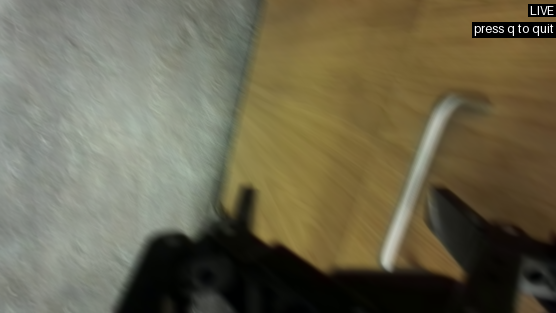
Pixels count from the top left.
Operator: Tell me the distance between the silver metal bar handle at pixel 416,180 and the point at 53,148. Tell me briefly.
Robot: 0.896 m or so.
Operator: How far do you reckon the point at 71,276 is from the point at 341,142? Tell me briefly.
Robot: My estimate is 0.940 m.
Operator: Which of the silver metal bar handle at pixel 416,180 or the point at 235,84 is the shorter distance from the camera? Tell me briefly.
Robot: The silver metal bar handle at pixel 416,180 is closest.
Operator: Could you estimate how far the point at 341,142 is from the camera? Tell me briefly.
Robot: Roughly 0.336 m.
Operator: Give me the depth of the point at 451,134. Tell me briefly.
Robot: It's roughly 0.186 m from the lens.
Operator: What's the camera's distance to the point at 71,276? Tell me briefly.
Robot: The camera is 0.907 m from the point at 71,276.
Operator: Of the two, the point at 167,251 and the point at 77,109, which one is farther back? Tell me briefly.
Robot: Farther: the point at 77,109
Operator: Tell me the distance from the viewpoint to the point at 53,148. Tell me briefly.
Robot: Maybe 0.801 m.
